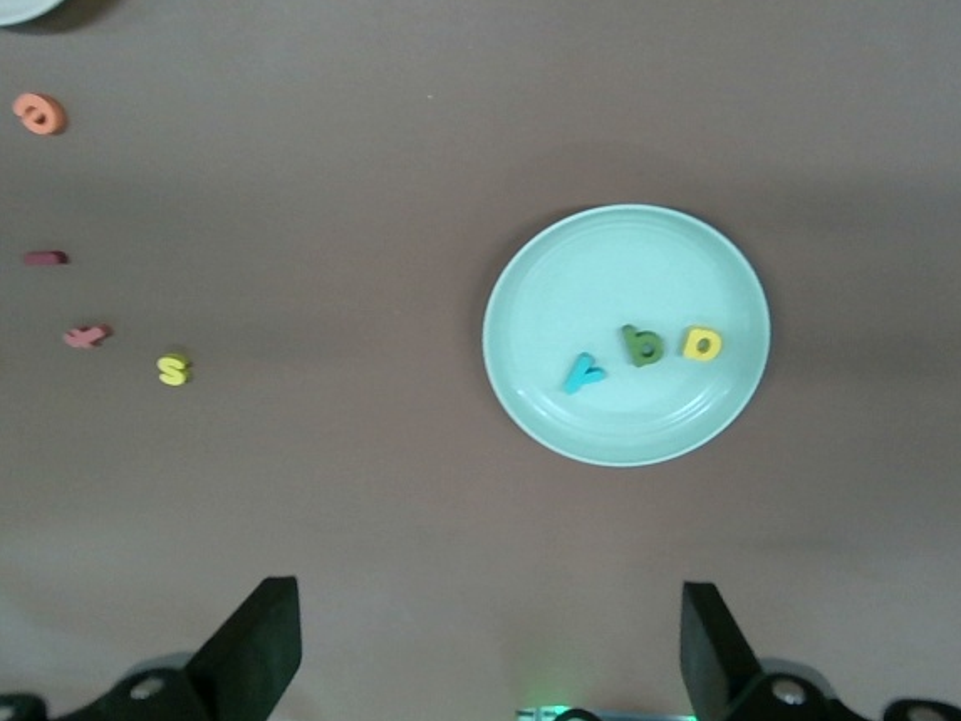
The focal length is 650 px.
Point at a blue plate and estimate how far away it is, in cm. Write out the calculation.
Position in the image: (648, 269)
Endpoints: (483, 335), (768, 335)
Size in the image = 768 - 483 = 285 px
Real size ≈ 19.6 cm
Distance = focal length · real size / size in the image = 650 · 19.6 / 285 = 44.7 cm
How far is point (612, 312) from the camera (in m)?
0.463
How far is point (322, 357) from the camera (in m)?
0.501
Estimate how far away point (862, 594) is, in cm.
55.7
